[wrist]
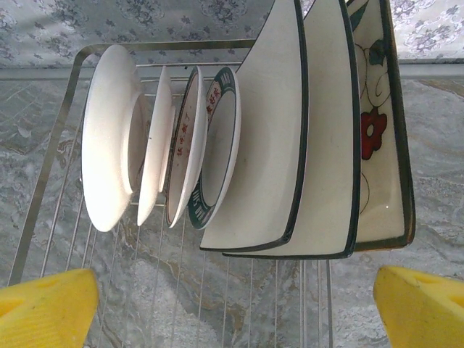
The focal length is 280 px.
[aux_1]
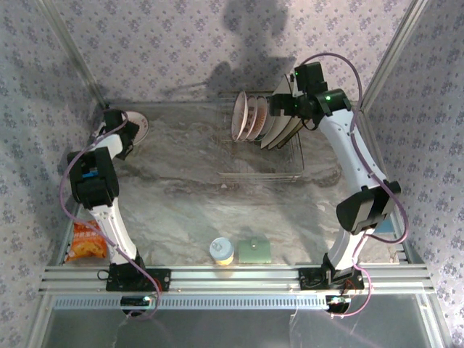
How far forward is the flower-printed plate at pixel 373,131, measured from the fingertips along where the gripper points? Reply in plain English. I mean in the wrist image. The approach depth from the fingertips to the flower-printed plate at pixel 373,131 is about 12.8cm.
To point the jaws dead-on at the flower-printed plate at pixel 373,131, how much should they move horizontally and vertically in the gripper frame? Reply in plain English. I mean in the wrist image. You point straight at the flower-printed plate at pixel 373,131 after moving 10.1cm right and 1.3cm up.
